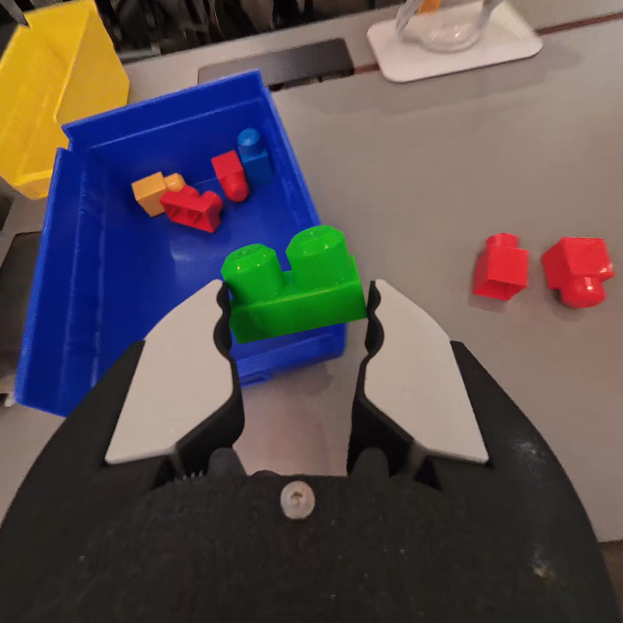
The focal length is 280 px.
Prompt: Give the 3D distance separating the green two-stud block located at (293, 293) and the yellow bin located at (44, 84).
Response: 56.9 cm.

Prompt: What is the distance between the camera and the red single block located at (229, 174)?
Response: 32.3 cm.

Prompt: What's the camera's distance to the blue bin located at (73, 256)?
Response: 24.0 cm.

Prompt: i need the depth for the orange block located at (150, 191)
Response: 32.4 cm.

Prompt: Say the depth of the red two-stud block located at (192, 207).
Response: 30.7 cm.

